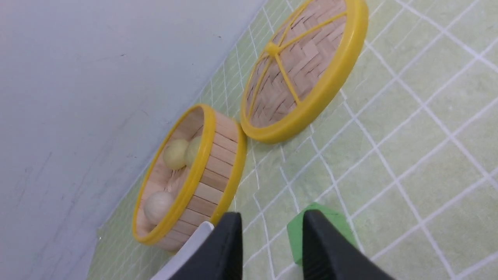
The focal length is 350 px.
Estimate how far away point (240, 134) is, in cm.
50.9
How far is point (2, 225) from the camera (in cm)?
104.8
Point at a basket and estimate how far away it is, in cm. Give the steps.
Location: (206, 182)
Edge pixels: (159, 246), (224, 116)
Apparent size = sqrt((224 - 159)^2 + (246 - 116)^2) = 145 px
True size ≈ 20.2 cm
Depth = focal length * true size / apparent size = 350 * 20.2 / 145 = 48.8 cm
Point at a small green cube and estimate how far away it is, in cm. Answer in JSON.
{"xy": [296, 239], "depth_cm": 27.0}
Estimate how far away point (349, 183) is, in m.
0.299
